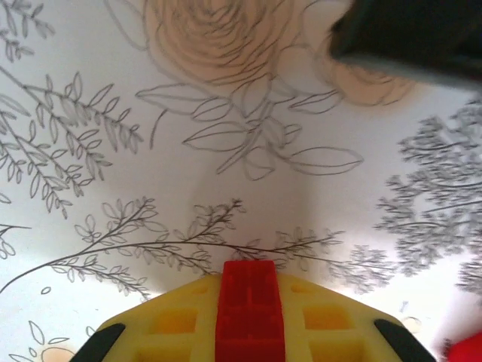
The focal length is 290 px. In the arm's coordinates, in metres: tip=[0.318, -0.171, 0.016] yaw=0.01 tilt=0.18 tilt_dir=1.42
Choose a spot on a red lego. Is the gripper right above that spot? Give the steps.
Red lego: at (250, 328)
Going straight down, the gripper lands at: (248, 284)
Gap right in the image ≈ -0.001 m
Gap up in the image ≈ 0.011 m (measured parallel to the ground, though from here the point appears below the landing spot)
Image right, in the arm's axes = (cos(yaw), sin(yaw)) = (cos(0.01), sin(0.01)) = (1.000, 0.010)
Image up, in the arm's axes = (-sin(yaw), cos(yaw)) = (-0.010, 1.000)
Move = gap right · image right + gap up · image up = -0.001 · (1.000, 0.010) + 0.011 · (-0.010, 1.000) = (-0.001, 0.011) m
Goal = tip + move = (0.318, -0.171) + (-0.001, 0.011) = (0.317, -0.160) m
Length of the move = √((-0.001)² + 0.011²) = 0.011 m
Lined up (within 0.02 m)? 0.011 < 0.02, so yes
